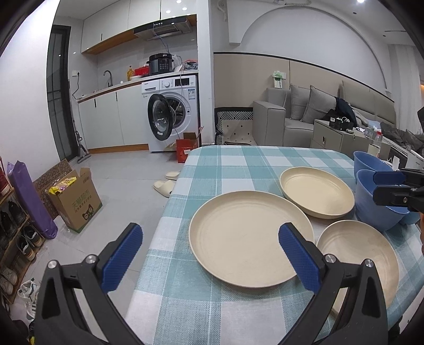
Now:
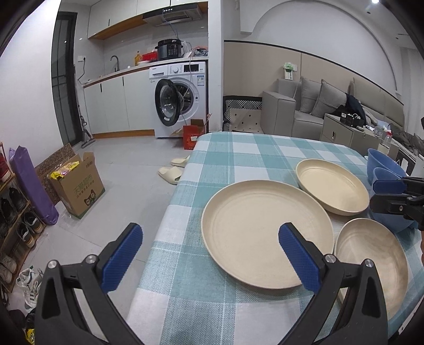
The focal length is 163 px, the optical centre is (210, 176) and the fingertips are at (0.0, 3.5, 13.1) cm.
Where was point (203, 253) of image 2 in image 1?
[191, 258]
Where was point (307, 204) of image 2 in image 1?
[289, 211]
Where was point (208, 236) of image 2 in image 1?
[195, 244]
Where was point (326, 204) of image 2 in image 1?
[308, 209]
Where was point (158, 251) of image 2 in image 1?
[152, 258]
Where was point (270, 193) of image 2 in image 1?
[254, 203]
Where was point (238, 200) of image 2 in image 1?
[224, 210]
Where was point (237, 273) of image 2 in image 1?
[222, 275]
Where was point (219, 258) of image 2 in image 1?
[205, 262]
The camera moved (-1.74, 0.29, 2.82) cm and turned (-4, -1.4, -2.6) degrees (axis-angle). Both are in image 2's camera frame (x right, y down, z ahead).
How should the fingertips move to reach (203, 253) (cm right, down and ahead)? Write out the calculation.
In image 1: (191, 258)
Lens distortion: too large to triangulate
Depth by eye ≈ 19.5 cm
Right of the camera ≈ -1.0 cm
Down from the camera ≈ 10.0 cm
Offset = (right, down, depth) − fingertips = (-1.0, 10.0, 19.5) − (0.0, 3.5, 13.1) = (-1.0, 6.5, 6.4) cm
Between the fingers? no
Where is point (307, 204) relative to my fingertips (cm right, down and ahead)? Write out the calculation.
In image 1: (289, 211)
Lens distortion: too large to triangulate
Depth by eye ≈ 24.1 cm
Right of the camera ≈ 16.6 cm
Down from the camera ≈ 4.9 cm
Offset = (right, down, depth) − fingertips = (16.6, 4.9, 24.1) − (0.0, 3.5, 13.1) = (16.6, 1.4, 11.0) cm
Between the fingers? no
